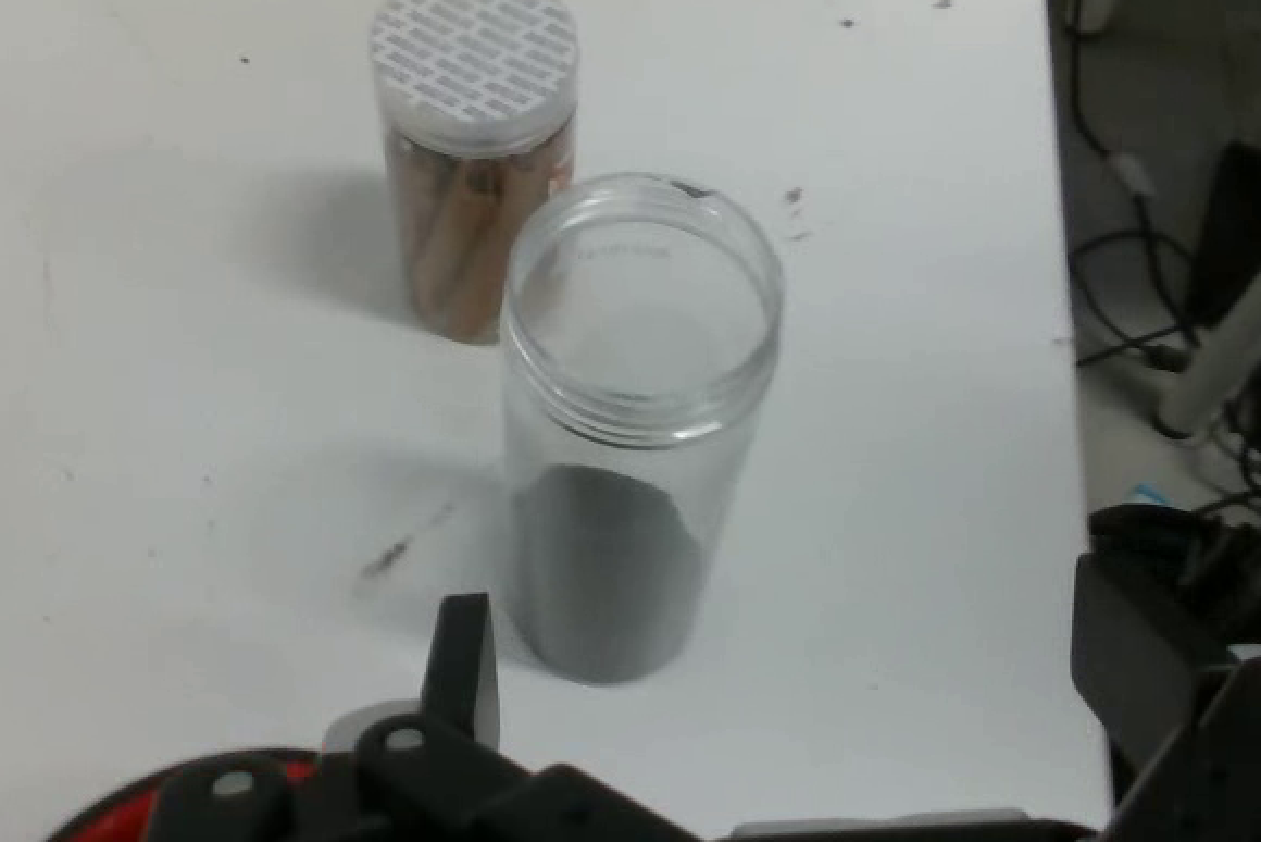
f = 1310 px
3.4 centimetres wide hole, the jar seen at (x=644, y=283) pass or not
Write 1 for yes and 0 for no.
0
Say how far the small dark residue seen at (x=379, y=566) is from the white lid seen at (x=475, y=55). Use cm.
16.9 centimetres
